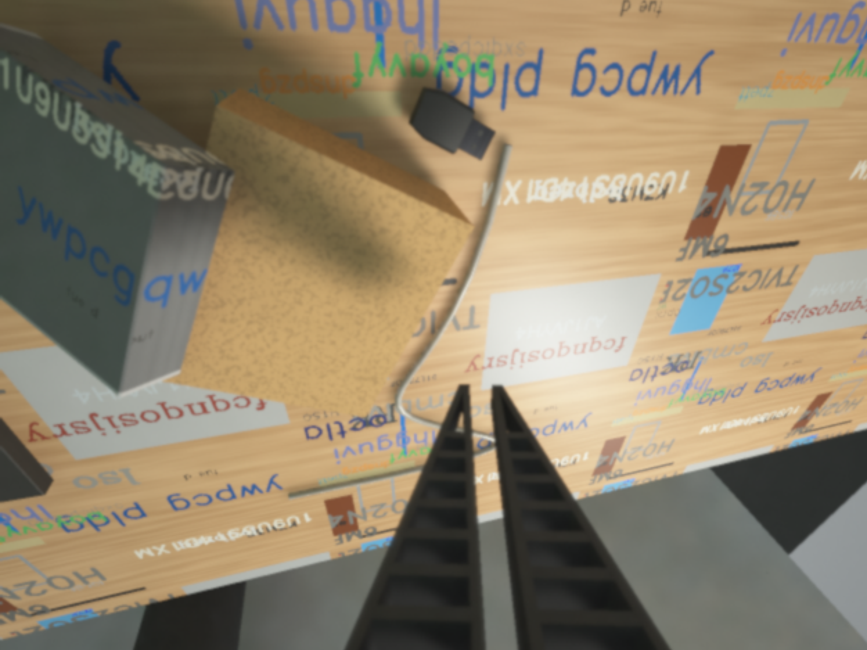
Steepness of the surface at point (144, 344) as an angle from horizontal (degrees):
51
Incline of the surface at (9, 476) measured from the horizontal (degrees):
0
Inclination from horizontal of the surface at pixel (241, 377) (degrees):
0
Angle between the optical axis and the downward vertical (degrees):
37
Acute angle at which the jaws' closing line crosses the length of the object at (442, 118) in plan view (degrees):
28
